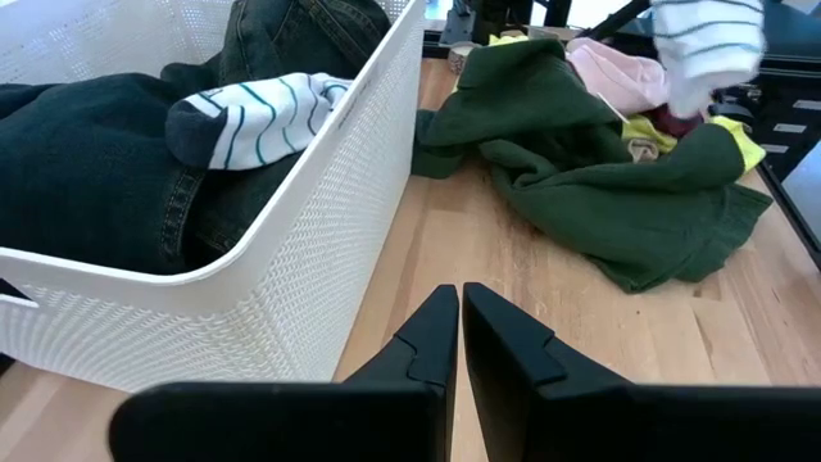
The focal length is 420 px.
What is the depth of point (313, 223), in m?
0.216
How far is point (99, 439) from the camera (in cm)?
30.8
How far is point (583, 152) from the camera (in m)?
0.460
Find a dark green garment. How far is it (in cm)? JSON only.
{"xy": [657, 218], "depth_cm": 40.3}
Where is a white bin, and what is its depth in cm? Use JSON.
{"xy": [244, 320], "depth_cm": 17.5}
